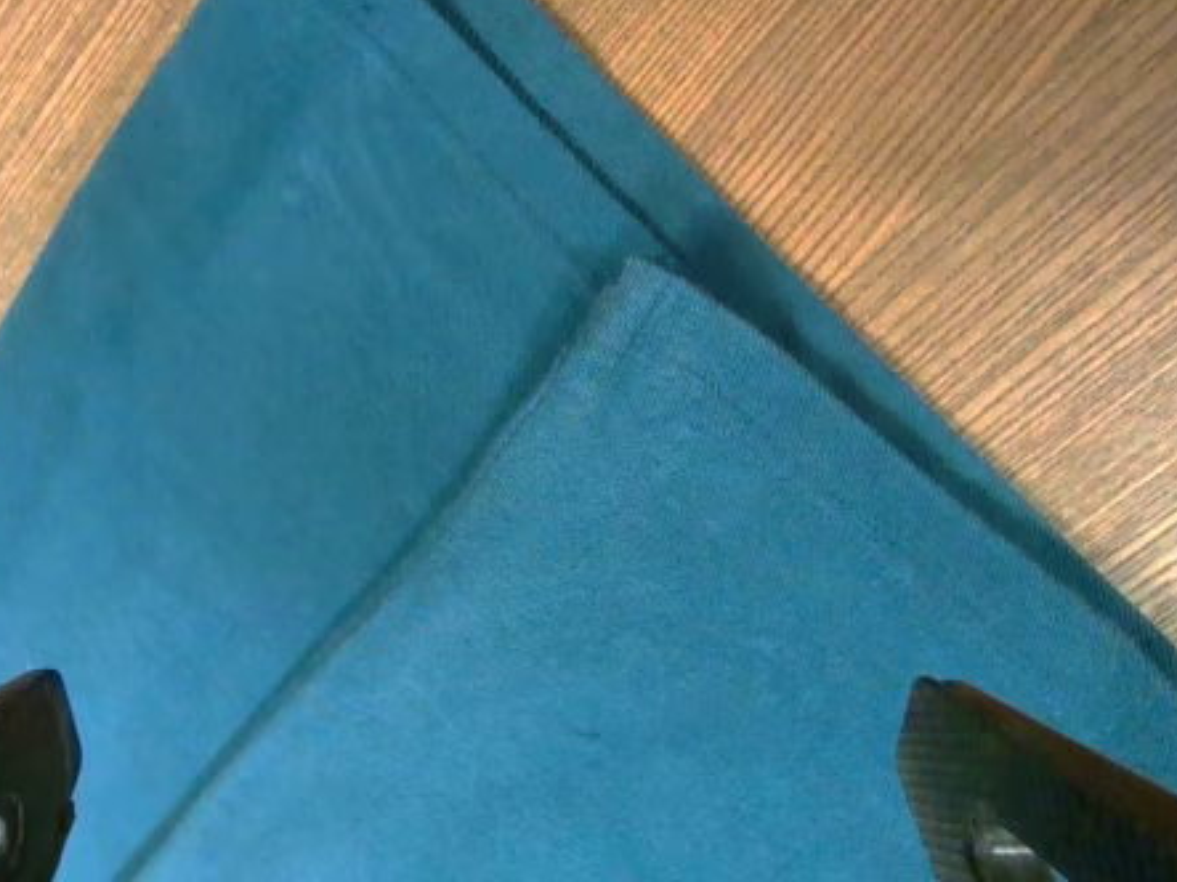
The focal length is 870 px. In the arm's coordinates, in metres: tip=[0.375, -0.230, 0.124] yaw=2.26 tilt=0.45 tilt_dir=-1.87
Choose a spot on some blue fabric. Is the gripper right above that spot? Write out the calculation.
Blue fabric: pixel (375, 192)
Spot straight below the gripper: (641, 511)
Error right in the image ≈ -0.073 m
Error up in the image ≈ 0.084 m
Image right, in the arm's axes = (cos(yaw), sin(yaw)) = (cos(2.26), sin(2.26)) = (-0.636, 0.772)
Image up, in the arm's axes = (-sin(yaw), cos(yaw)) = (-0.772, -0.636)
Move = error right * image right + error up * image up = -0.073 * (-0.636, 0.772) + 0.084 * (-0.772, -0.636) = (-0.018, -0.110) m
Goal = tip + move = (0.375, -0.230) + (-0.018, -0.110) = (0.357, -0.340) m
Length of the move = sqrt((-0.018)^2 + (-0.110)^2) = 0.111 m
Lined up (within 0.02 m)? 0.111 >= 0.02, so no
